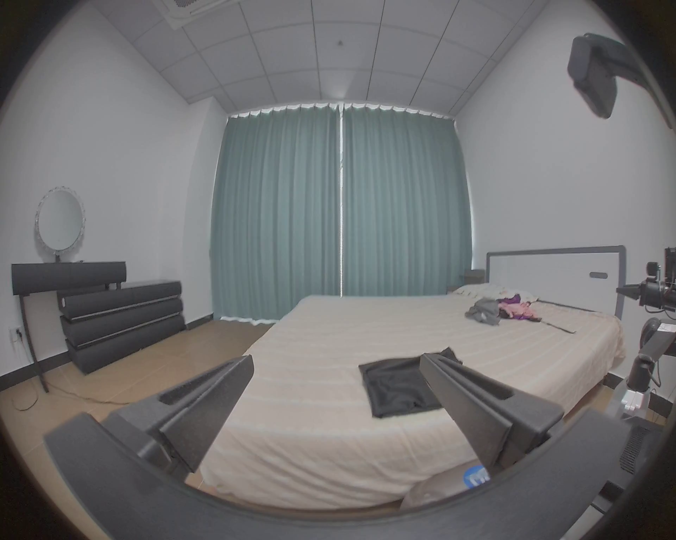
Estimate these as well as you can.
1. I'd like the distance from the camera to the surface at (289, 207). Roughly is fine.
2.0 m
2. How far is the surface at (213, 120) from me, looking through this camera? Roughly is fine.
1.7 m
3. How far away does the surface at (236, 305) sit from the point where this was shot? Roughly is fine.
2.1 m
